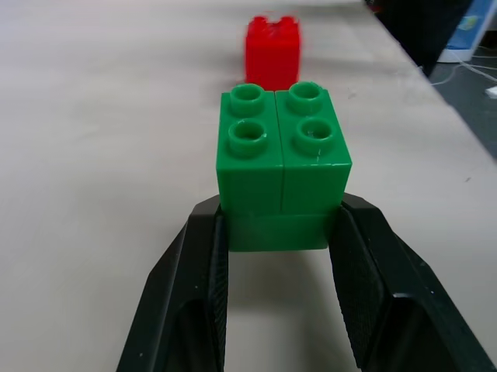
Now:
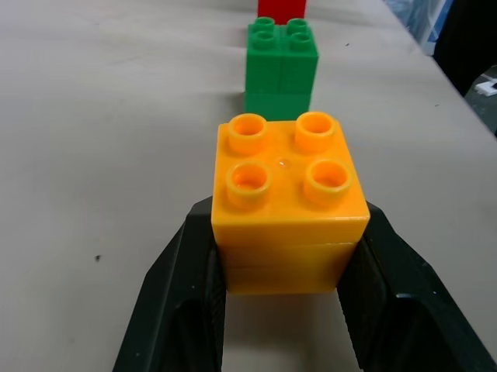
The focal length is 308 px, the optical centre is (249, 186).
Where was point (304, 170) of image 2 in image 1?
moved
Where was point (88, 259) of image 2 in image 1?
out of view
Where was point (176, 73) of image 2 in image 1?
[146, 150]
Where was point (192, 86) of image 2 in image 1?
[164, 169]
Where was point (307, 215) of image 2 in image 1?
moved
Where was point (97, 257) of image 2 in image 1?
out of view
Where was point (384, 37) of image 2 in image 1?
[394, 80]
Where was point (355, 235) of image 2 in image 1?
on the gripper
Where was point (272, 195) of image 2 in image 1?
moved
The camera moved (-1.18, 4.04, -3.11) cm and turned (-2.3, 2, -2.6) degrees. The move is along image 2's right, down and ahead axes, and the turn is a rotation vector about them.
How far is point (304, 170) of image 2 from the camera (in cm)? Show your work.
Same point in image 1: it moved, so can't triangulate
Depth ≈ 7.3 cm
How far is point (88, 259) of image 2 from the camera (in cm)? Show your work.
Same point in image 1: out of view, so can't triangulate
Depth ≈ 9.6 cm
